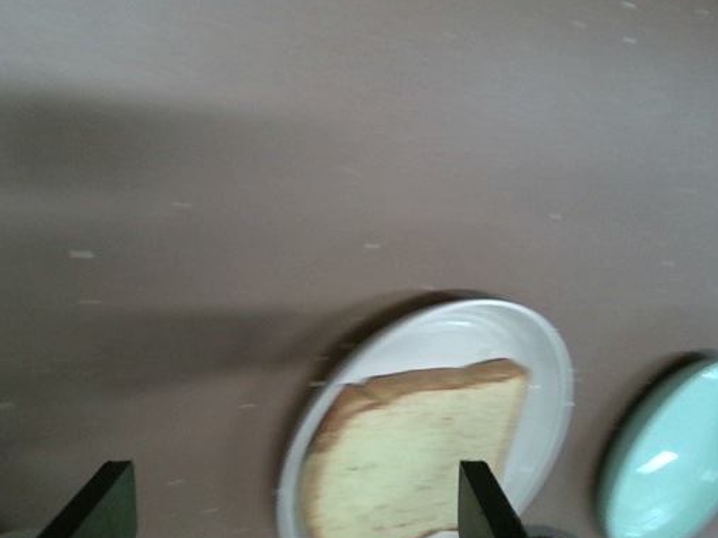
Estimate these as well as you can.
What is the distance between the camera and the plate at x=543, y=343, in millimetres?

About 343 millimetres.

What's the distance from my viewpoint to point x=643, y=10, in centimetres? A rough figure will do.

The camera is 32 centimetres from point x=643, y=10.

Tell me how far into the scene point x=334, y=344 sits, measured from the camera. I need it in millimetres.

It's 291 millimetres away.

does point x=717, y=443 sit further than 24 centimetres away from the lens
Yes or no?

yes

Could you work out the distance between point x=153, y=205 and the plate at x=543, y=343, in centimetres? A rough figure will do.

It comes to 24 centimetres.

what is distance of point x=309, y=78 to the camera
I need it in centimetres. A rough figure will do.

That's 24 centimetres.

